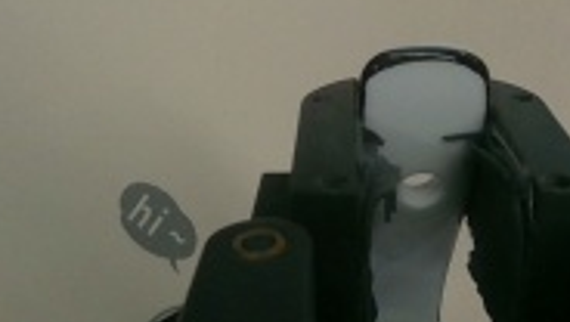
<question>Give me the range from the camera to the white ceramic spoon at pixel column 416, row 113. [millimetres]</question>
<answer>96</answer>
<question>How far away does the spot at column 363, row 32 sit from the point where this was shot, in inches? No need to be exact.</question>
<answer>9</answer>
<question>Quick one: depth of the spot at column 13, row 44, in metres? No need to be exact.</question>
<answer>0.26</answer>
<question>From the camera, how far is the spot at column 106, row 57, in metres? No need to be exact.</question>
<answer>0.25</answer>
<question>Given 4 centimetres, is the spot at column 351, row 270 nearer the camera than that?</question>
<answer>No.</answer>
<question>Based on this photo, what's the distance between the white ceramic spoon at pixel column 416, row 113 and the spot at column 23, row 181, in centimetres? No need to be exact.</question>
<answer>19</answer>
